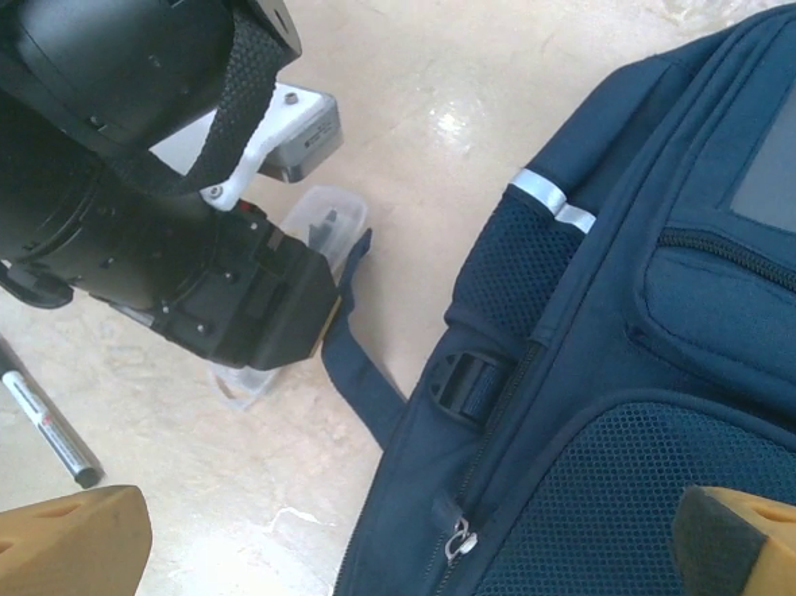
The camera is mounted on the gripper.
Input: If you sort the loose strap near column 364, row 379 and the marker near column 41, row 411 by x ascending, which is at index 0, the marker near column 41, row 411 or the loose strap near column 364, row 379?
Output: The marker.
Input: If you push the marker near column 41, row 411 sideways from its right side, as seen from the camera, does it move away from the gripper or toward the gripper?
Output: Away from the gripper.
